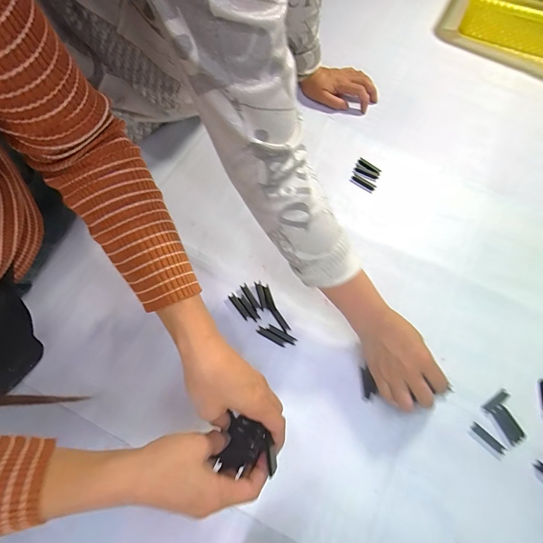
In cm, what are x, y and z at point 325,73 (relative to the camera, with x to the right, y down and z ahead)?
(11.0, -40.3, 64.2)

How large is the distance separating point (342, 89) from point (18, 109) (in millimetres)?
603

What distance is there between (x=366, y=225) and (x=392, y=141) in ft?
0.74

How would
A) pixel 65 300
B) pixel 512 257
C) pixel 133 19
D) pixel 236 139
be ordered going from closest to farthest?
1. pixel 236 139
2. pixel 133 19
3. pixel 65 300
4. pixel 512 257

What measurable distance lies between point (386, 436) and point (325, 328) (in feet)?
0.52

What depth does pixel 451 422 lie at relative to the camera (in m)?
0.43

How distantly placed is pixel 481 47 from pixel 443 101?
0.997ft

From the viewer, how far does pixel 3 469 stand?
229 millimetres

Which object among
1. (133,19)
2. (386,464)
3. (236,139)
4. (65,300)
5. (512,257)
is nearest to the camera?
(236,139)

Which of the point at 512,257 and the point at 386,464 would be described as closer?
the point at 386,464

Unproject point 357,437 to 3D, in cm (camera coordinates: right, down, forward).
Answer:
(11.1, 21.4, 40.6)

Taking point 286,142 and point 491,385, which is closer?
point 286,142

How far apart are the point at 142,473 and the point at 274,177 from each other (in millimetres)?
271

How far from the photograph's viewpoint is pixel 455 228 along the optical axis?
554 millimetres

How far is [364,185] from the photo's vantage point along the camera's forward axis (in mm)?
586

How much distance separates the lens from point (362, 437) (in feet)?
1.34

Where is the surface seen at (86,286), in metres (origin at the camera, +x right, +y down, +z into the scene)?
(-0.267, 0.022, 0.456)

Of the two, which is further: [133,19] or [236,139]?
[133,19]

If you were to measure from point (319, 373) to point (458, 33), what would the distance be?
102.4cm

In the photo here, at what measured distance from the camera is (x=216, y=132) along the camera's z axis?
292 mm

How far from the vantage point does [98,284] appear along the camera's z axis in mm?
458

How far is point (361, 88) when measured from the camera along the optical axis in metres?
0.65

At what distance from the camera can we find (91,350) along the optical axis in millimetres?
431
